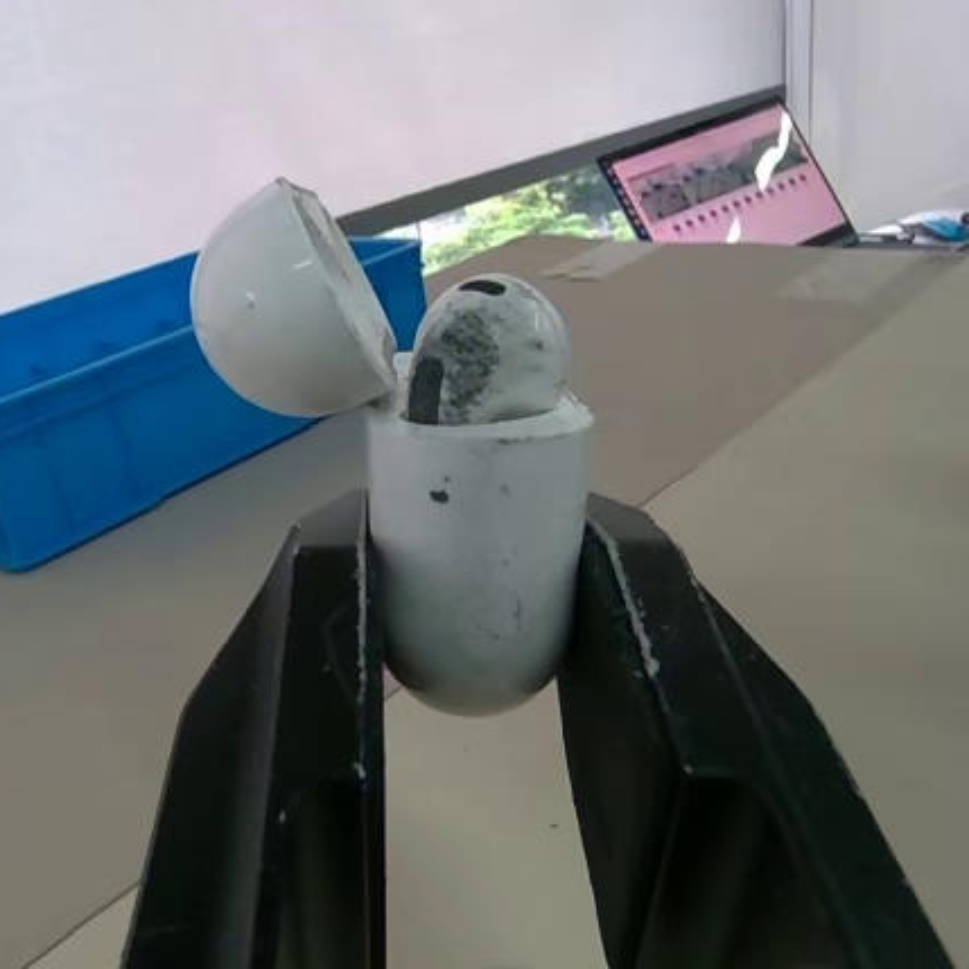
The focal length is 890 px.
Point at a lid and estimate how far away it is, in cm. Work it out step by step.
Position in the image: (292, 328)
Edges: (232, 214), (336, 412)
Span in the image = √((336 - 232)² + (412 - 214)²) = 224 px
Physical span ≈ 2.0 cm
Distance from the camera = focal length · physical span / span in the image = 890 · 2.0 / 224 = 7.9 cm
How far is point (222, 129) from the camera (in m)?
0.83
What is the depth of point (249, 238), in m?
0.07
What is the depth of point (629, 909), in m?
0.07
